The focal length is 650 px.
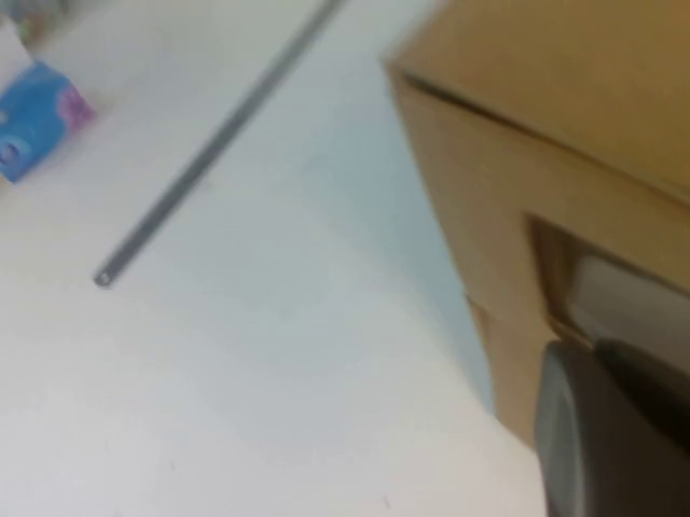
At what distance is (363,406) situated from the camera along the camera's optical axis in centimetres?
47.4

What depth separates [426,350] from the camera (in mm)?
482

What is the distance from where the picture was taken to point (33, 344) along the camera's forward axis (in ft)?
2.039

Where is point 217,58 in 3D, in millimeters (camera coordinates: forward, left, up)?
(798, 144, 262)

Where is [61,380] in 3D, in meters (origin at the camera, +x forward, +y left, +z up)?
(0.583, 0.243, -0.096)

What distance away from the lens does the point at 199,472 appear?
48.8cm

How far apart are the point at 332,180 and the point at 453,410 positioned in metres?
0.261

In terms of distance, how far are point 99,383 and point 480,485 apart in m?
0.333

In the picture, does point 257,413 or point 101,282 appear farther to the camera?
point 101,282

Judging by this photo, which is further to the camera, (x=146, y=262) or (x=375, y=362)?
(x=146, y=262)

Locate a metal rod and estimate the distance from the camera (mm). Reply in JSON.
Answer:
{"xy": [204, 161], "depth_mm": 691}

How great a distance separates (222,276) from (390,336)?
0.180m

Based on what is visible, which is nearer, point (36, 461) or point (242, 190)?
point (36, 461)

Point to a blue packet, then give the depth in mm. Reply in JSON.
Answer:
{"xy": [38, 120], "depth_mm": 737}

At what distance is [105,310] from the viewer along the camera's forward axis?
61.5 centimetres

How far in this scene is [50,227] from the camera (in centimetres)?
71.7

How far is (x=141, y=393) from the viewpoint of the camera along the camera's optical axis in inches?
21.43

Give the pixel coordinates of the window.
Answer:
[630, 302]

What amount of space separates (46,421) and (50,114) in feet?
1.202

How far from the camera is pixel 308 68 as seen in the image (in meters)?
0.726
